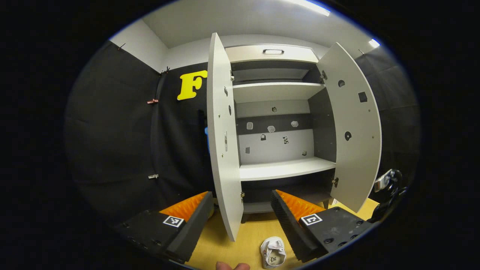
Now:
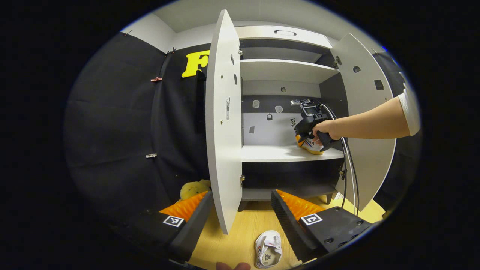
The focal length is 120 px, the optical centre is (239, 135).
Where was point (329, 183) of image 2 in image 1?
[323, 191]
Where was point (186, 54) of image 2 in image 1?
[180, 74]
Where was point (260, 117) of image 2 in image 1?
[255, 137]
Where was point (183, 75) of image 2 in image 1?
[178, 97]
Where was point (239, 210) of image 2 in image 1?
[242, 222]
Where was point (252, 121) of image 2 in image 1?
[247, 142]
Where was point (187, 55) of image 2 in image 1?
[181, 76]
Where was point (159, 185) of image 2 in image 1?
[162, 203]
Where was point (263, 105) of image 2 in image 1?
[256, 127]
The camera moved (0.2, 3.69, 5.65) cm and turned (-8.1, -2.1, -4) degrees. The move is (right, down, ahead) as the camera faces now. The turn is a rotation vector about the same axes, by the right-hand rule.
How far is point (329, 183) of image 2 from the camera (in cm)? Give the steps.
Same point in image 1: (323, 191)
Lens distortion: too large to triangulate
Depth by eye ≈ 42.3 cm
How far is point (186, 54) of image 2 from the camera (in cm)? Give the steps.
Same point in image 1: (180, 74)
Lens distortion: too large to triangulate
Depth by eye ≈ 75.7 cm
